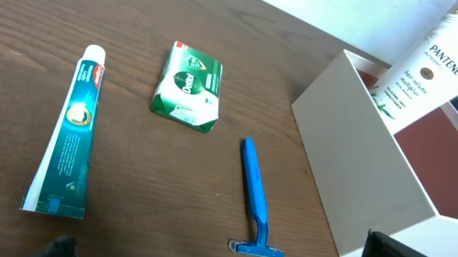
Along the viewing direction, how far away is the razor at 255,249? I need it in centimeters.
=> 21.7 centimeters
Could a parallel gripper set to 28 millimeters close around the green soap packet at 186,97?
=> nope
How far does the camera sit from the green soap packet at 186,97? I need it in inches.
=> 10.0 inches
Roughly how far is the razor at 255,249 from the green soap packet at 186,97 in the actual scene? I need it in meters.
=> 0.133 meters
